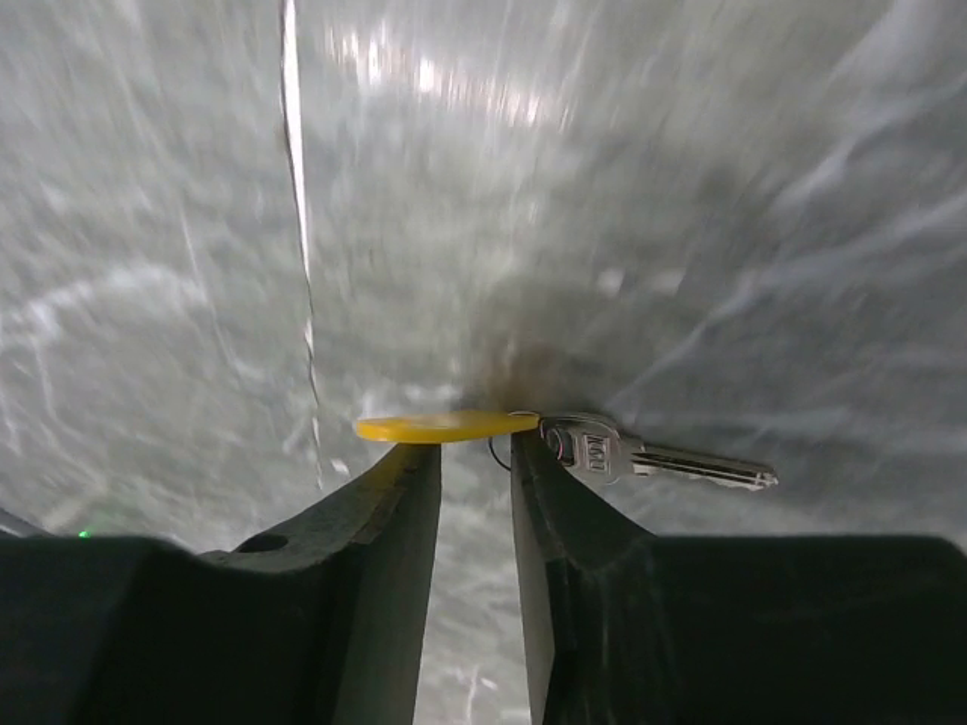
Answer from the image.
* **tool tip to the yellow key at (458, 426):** 17 mm
